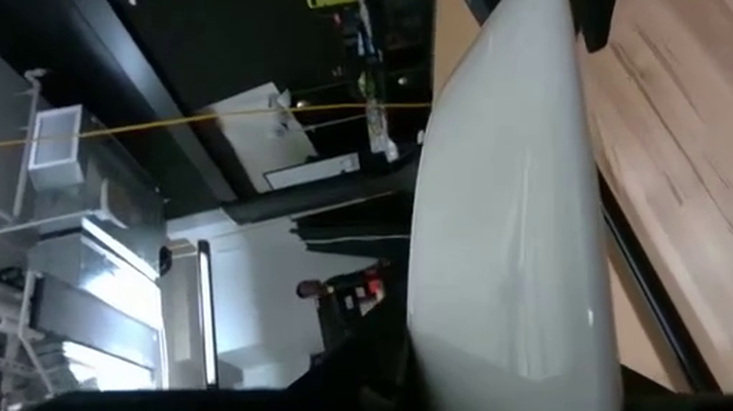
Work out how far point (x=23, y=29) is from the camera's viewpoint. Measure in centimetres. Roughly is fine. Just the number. 308
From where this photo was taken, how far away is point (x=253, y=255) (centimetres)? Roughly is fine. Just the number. 399
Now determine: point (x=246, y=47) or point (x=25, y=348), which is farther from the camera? point (x=246, y=47)
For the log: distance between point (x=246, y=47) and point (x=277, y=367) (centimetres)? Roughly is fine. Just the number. 240
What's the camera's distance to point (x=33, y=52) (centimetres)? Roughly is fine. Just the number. 319
